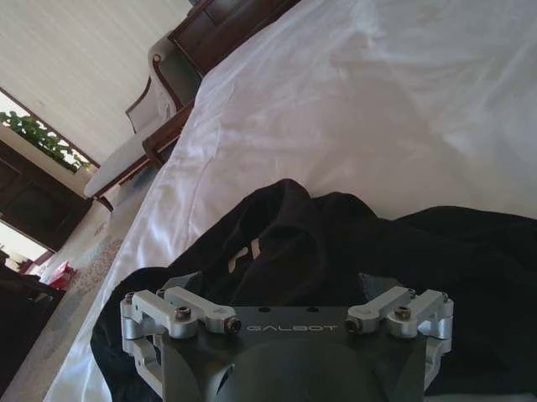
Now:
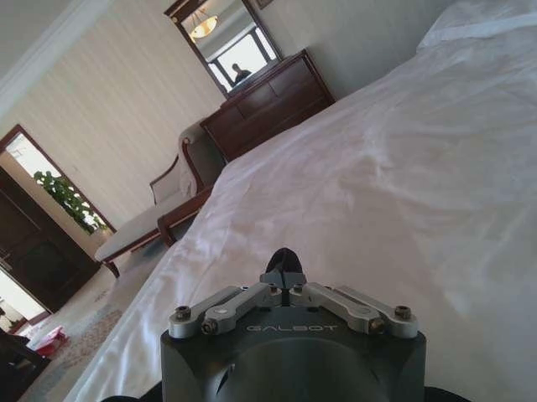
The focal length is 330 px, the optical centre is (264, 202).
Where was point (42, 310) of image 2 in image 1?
[44, 250]
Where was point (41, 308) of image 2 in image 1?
[43, 249]
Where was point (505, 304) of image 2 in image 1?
[504, 131]
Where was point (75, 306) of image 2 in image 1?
[76, 242]
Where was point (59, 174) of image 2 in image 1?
[26, 113]
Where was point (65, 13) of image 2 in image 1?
out of view
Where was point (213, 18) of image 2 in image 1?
out of view
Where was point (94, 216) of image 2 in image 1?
[74, 154]
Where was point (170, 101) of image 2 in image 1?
[130, 14]
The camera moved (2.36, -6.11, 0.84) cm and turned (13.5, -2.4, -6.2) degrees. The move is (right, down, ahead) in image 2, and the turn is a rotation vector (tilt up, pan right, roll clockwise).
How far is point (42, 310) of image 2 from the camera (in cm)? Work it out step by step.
Same point in image 1: (44, 250)
Lens distortion: small
Without the rotation = (44, 250) rotated by (-13.5, 2.4, 6.2) degrees = (44, 306)
Parallax in y = 306 − 310 = -4 px, too small to triangulate
Depth ≈ 412.2 cm
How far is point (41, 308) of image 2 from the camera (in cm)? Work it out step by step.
Same point in image 1: (43, 249)
Lens distortion: small
Without the rotation = (43, 249) rotated by (-13.5, 2.4, 6.2) degrees = (43, 305)
Parallax in y = 305 − 308 = -3 px, too small to triangulate
Depth ≈ 411.3 cm
